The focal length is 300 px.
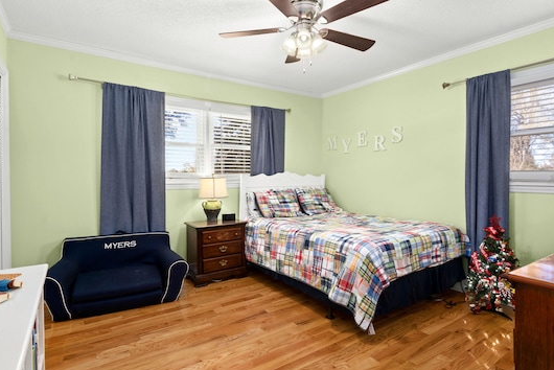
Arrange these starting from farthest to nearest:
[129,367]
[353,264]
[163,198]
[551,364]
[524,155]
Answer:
[163,198], [524,155], [353,264], [129,367], [551,364]

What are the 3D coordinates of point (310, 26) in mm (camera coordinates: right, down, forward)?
(259, -1204, 2290)

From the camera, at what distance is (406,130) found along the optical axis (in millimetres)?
3759

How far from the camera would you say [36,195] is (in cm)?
305

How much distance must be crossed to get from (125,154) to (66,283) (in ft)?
4.63

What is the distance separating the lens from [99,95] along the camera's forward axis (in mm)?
3318

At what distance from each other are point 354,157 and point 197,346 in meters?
3.22

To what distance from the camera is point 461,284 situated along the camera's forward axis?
3.29m

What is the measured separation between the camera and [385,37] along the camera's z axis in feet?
9.64

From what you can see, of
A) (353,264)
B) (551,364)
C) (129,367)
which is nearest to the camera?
(551,364)

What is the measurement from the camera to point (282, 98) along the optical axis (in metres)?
4.64

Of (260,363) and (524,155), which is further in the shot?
(524,155)

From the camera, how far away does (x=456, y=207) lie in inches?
130

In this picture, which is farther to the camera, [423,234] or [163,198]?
[163,198]

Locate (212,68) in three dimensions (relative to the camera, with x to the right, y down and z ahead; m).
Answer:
(-0.80, -1.46, 3.79)

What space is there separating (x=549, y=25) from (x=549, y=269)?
247cm

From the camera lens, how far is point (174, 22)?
267cm

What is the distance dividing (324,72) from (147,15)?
7.24 feet

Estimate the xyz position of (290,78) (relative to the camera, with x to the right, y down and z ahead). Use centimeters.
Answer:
(18, -148, 420)

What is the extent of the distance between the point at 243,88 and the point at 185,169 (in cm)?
141

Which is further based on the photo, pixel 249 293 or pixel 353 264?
pixel 249 293

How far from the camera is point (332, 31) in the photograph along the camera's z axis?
7.26 feet

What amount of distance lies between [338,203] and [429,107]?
6.26 ft
